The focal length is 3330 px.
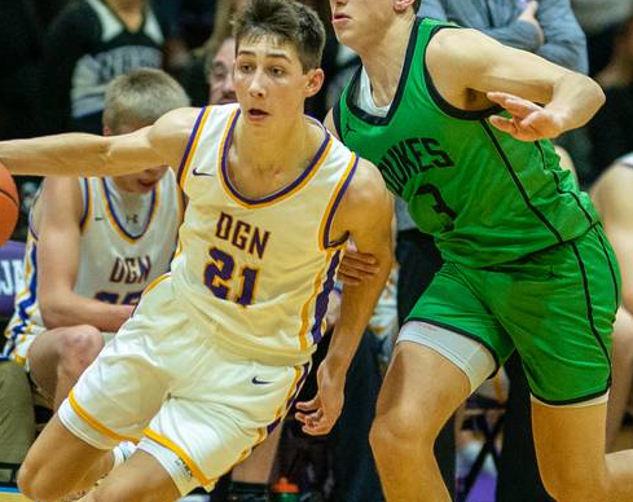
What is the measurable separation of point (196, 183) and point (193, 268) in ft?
0.87

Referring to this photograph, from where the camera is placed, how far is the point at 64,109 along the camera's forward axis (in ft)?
52.9

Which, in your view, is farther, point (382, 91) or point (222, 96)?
point (222, 96)

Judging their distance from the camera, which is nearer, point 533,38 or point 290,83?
point 290,83

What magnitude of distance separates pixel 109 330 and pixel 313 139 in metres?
3.59

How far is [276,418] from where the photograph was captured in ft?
32.0

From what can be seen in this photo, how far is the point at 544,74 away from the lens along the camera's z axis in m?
9.49

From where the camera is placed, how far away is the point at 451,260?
10.5m

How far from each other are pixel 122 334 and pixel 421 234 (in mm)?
3379

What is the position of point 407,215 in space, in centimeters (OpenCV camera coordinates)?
(35, -14, 1306)

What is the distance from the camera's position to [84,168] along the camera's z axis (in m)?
9.66

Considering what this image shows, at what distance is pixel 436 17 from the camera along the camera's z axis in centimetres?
1262

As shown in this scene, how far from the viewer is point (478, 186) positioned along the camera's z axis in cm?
1005

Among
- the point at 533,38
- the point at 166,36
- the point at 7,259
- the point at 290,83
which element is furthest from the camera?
the point at 166,36

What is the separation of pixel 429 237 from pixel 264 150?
344 centimetres

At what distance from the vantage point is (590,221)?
10342mm

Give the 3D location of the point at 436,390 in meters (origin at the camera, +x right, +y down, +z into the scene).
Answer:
(0.35, 0.41, 9.78)

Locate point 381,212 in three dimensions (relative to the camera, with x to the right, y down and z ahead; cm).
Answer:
(19, -11, 969)

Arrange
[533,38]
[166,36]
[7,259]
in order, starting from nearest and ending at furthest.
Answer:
[533,38] → [7,259] → [166,36]

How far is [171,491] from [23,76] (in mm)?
8694

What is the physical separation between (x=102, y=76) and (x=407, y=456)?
268 inches

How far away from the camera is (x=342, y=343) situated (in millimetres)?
9880
